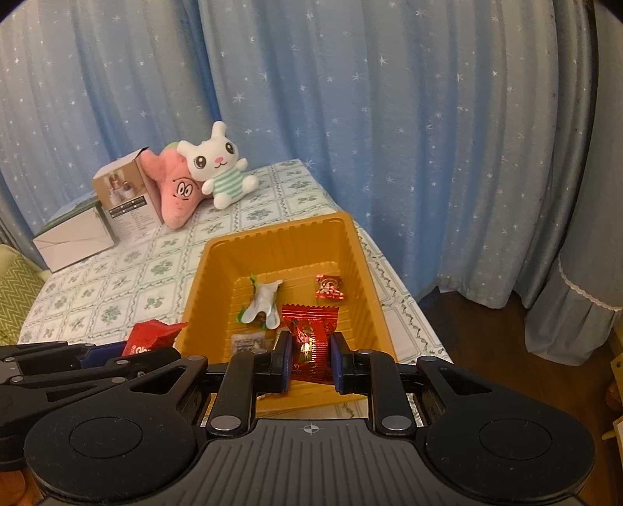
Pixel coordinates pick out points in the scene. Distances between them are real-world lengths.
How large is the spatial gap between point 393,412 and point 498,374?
1.207 m

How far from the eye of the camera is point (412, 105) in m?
0.694

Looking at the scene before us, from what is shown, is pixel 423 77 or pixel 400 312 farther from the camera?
pixel 423 77

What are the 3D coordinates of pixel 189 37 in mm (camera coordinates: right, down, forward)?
(-313, -608, 534)

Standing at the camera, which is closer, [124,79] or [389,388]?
[389,388]

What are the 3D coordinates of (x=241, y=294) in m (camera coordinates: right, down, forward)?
(-0.097, 0.036, 0.413)

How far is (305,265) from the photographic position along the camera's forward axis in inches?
17.00

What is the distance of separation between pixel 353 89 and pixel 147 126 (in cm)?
64.3

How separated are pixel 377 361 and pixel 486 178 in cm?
102.3

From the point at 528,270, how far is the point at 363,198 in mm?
815

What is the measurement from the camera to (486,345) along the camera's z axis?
1042mm

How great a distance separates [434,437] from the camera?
5.0 cm

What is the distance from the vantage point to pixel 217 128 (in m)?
0.589

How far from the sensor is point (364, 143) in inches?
31.85

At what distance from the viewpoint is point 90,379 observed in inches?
3.76

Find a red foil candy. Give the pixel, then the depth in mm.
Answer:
(312, 343), 138 mm

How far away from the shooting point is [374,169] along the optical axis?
2.817 feet

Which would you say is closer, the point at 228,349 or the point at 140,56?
the point at 228,349
